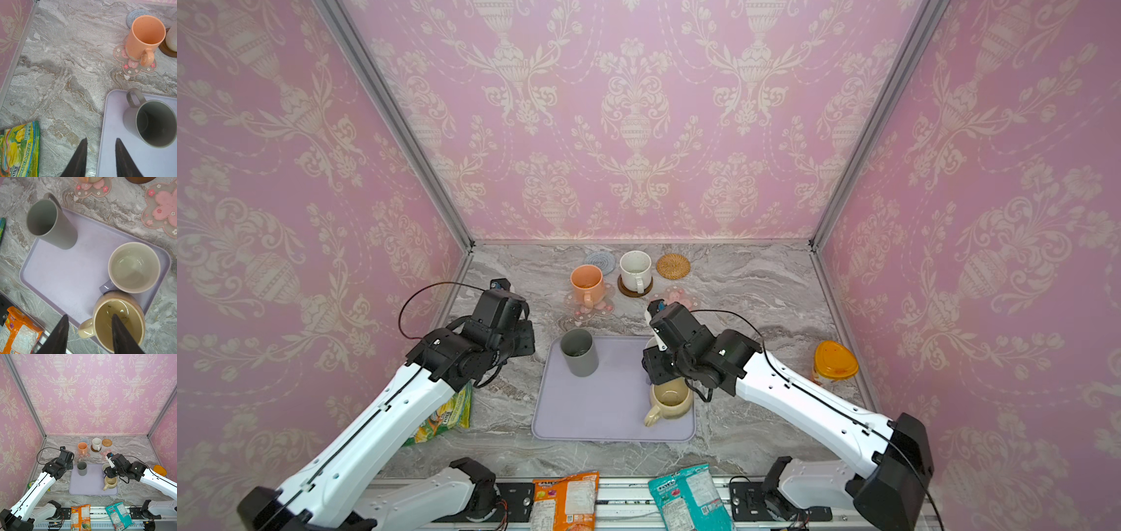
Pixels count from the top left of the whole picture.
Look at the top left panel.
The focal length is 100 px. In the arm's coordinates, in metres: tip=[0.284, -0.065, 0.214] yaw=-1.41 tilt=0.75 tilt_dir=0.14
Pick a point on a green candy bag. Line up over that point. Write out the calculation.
Green candy bag: at (6, 150)
Going straight down, the gripper lands at: (98, 126)
Offset right in the image ~ -0.234 m
Offset up in the image ~ -0.050 m
Image right, in the arm's axes = (cos(yaw), sin(yaw)) = (cos(-1.41), sin(-1.41)) = (0.160, -0.987)
Image up, in the arm's axes = (-sin(yaw), cos(yaw)) = (0.987, 0.160)
Move = offset right * image right + offset up * image up = -0.234 * (0.160, -0.987) + (-0.050) * (0.987, 0.160) = (-0.087, 0.223) m
New position = tip + move = (0.284, -0.065) + (-0.087, 0.223) = (0.197, 0.158) m
Length of the move = sqrt((-0.087)**2 + 0.223**2) = 0.239 m
Lined up before the move (within 0.02 m)? 0.239 >= 0.02, so no
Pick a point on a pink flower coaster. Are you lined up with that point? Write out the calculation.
Pink flower coaster: at (133, 67)
Going straight down, the gripper lands at: (98, 126)
Offset right in the image ~ 0.118 m
Offset up in the image ~ 0.174 m
Image right, in the arm's axes = (cos(yaw), sin(yaw)) = (cos(-1.41), sin(-1.41)) = (0.160, -0.987)
Image up, in the arm's axes = (-sin(yaw), cos(yaw)) = (0.987, 0.160)
Move = offset right * image right + offset up * image up = 0.118 * (0.160, -0.987) + 0.174 * (0.987, 0.160) = (0.191, -0.089) m
New position = tip + move = (0.284, -0.065) + (0.191, -0.089) = (0.475, -0.154) m
Length of the move = sqrt(0.191**2 + (-0.089)**2) = 0.211 m
Lined up (within 0.02 m)? 0.211 >= 0.02, so no
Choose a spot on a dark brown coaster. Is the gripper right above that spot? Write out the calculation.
Dark brown coaster: at (172, 52)
Going straight down, the gripper lands at: (98, 126)
Offset right in the image ~ 0.253 m
Offset up in the image ~ 0.221 m
Image right, in the arm's axes = (cos(yaw), sin(yaw)) = (cos(-1.41), sin(-1.41)) = (0.160, -0.987)
Image up, in the arm's axes = (-sin(yaw), cos(yaw)) = (0.987, 0.160)
Move = offset right * image right + offset up * image up = 0.253 * (0.160, -0.987) + 0.221 * (0.987, 0.160) = (0.259, -0.214) m
New position = tip + move = (0.284, -0.065) + (0.259, -0.214) = (0.543, -0.279) m
Length of the move = sqrt(0.259**2 + (-0.214)**2) = 0.336 m
Lined up (within 0.02 m)? 0.336 >= 0.02, so no
